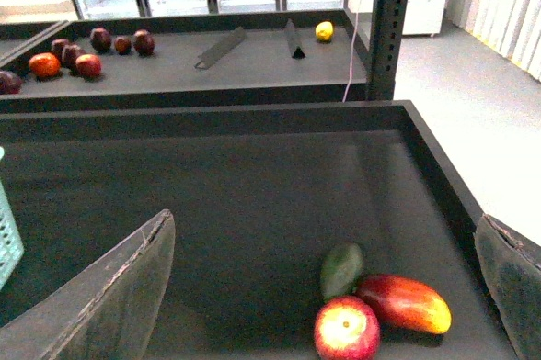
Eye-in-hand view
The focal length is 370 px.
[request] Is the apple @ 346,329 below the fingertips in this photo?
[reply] Yes.
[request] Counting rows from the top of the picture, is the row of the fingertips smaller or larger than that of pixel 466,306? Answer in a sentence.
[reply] The row number is smaller for the fingertips.
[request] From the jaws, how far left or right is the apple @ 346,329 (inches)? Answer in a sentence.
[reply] The arm's lateral step to align the jaws with the apple @ 346,329 is 2.0 in right.
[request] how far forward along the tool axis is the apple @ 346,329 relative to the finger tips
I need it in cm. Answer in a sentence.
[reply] Along the tool axis, the apple @ 346,329 sits beyond the tool tip by 18.1 cm.
